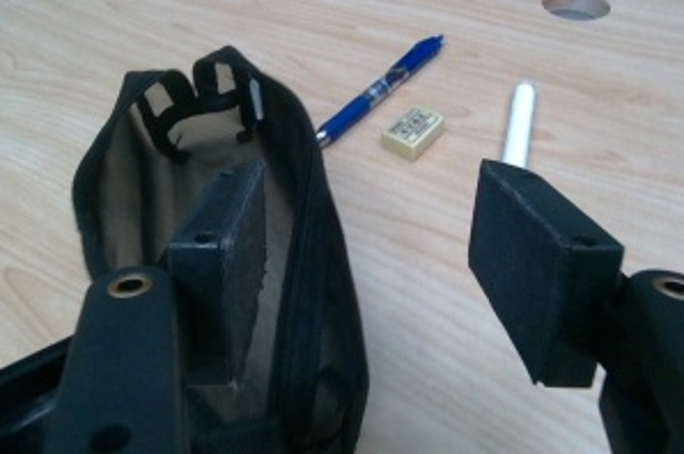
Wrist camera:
Would denying that the eraser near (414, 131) is to the right of the white pen near (522, 104) be a mistake? no
To stack the white pen near (522, 104) on top of the eraser, which way across the picture must the white pen near (522, 104) be moved, left or right? left
Which has less clearance from the photo's top edge, the blue pen near (428, 47) or the eraser? the blue pen
